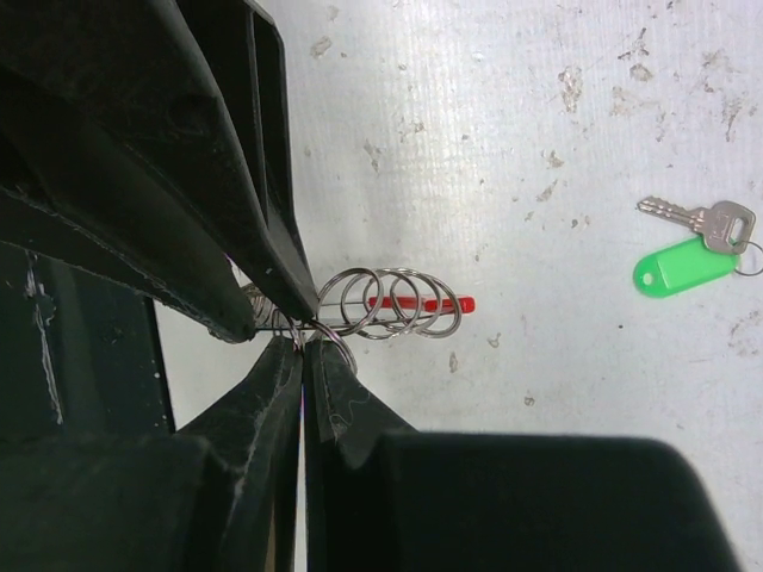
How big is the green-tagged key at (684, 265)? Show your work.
True span ~ 4.1 cm
Edges: (635, 283), (719, 253)
Span in pixels = sqrt((719 - 635)**2 + (283 - 253)**2) = 89 px
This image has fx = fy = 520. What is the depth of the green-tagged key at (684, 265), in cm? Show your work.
Depth = focal length * true span / span in pixels = 520 * 4.1 / 89 = 24.0 cm
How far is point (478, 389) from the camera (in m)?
0.273
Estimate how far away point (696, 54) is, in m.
0.241
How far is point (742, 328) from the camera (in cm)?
25.6
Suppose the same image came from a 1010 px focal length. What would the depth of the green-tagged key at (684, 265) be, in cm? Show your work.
Depth = focal length * true span / span in pixels = 1010 * 4.1 / 89 = 46.5 cm
